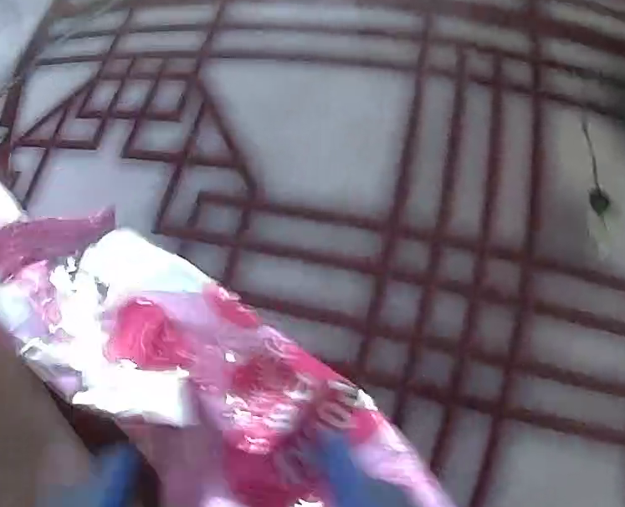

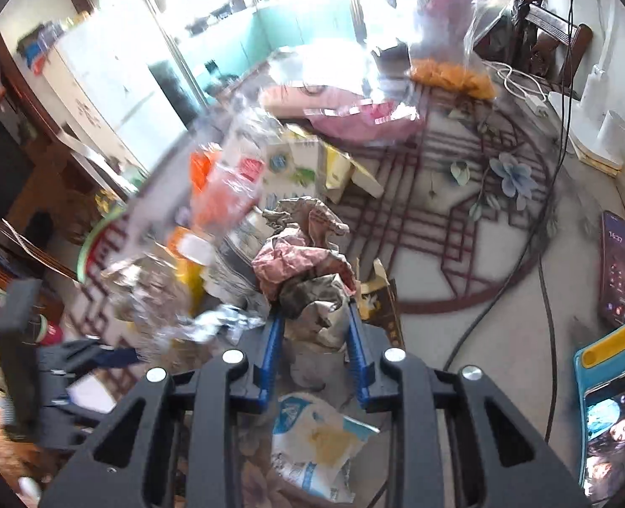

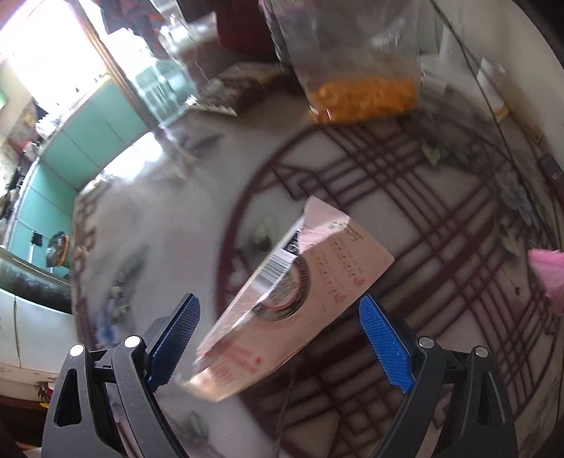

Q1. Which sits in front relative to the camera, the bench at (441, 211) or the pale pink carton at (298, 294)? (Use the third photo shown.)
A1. pale pink carton

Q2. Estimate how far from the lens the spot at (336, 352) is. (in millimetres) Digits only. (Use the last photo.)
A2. 149

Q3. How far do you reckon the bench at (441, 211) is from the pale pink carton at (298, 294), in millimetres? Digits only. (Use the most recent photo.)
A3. 169

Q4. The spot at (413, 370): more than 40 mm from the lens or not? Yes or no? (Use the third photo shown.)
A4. yes

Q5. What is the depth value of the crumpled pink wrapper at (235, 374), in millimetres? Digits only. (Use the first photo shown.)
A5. 107

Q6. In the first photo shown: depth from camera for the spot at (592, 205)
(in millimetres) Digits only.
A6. 149

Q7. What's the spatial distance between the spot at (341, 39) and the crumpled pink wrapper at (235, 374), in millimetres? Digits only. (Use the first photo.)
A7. 138

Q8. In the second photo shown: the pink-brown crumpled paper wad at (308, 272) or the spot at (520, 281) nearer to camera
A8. pink-brown crumpled paper wad at (308, 272)

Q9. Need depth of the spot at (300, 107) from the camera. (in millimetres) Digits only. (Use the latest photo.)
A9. 275

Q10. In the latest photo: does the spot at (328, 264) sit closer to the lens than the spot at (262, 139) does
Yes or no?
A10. yes

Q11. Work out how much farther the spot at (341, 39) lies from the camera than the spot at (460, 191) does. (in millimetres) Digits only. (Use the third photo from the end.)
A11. 30

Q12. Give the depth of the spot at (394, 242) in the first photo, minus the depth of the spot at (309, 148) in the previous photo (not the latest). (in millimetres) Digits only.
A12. -52

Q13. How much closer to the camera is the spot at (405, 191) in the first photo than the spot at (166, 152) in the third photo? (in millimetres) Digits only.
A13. 132

